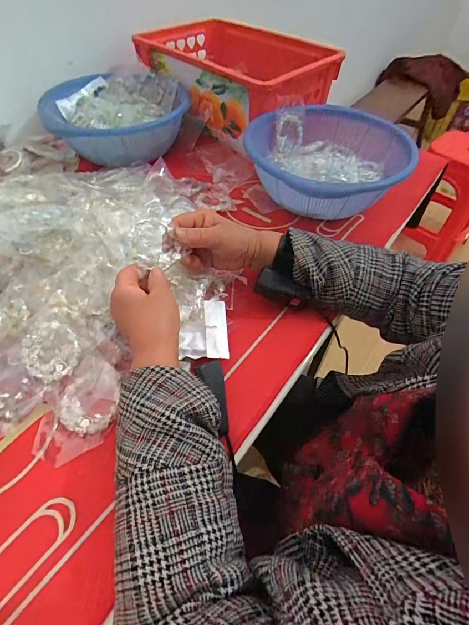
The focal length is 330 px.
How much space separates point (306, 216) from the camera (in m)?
0.529

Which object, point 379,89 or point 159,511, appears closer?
point 159,511

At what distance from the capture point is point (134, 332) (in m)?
0.312

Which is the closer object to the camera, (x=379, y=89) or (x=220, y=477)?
(x=220, y=477)

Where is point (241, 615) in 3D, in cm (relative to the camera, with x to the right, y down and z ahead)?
(0.4, 19.2, 21.2)

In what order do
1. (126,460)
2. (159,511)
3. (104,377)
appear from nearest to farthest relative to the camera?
1. (159,511)
2. (126,460)
3. (104,377)

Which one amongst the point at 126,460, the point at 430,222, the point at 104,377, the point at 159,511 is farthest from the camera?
the point at 430,222

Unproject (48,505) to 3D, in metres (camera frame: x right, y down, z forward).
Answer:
(-0.164, 0.170, 0.293)

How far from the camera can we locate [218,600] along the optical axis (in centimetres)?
21.9

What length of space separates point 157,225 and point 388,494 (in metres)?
0.322

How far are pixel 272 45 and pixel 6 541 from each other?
84.5 centimetres

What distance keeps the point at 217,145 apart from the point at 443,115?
183.9 centimetres

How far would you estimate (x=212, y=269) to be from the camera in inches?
17.35

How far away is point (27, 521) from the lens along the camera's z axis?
285mm

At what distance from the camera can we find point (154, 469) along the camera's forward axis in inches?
9.78

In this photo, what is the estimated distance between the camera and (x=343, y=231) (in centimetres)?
52.1

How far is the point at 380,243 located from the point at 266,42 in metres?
0.515

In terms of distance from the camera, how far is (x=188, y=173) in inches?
25.61

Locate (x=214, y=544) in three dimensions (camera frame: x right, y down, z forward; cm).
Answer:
(-1.4, 16.3, 23.5)

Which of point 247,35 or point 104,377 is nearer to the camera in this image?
point 104,377

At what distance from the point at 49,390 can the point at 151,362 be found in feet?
0.432

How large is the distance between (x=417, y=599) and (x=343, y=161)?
0.556 m

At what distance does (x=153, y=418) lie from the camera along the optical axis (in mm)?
261
